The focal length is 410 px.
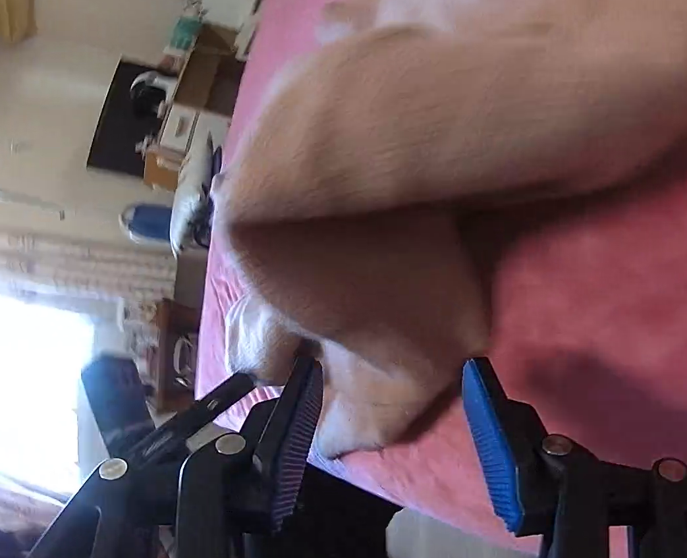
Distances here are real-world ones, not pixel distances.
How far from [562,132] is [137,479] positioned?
0.444ft

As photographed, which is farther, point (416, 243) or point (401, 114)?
point (416, 243)

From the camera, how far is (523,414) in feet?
0.29

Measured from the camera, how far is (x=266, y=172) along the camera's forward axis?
11.6 centimetres

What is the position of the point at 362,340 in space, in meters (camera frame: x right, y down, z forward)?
(0.007, 0.023, 0.147)

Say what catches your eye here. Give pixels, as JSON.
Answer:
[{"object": "sweater", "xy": [498, 76]}]

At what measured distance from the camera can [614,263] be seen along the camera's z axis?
115 millimetres

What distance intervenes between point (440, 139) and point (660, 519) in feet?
0.35

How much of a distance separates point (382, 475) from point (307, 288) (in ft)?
0.42

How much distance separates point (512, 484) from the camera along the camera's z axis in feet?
0.23

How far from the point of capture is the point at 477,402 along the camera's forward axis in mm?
100

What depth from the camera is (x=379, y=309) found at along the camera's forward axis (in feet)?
0.47

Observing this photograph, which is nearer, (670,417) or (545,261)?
(670,417)

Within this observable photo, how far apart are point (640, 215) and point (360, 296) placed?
101 mm

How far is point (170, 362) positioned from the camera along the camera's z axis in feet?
5.53

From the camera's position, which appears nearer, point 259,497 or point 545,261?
point 259,497

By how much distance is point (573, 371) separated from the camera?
0.408 feet

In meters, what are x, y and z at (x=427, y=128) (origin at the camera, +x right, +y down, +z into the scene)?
(0.022, -0.041, 0.104)
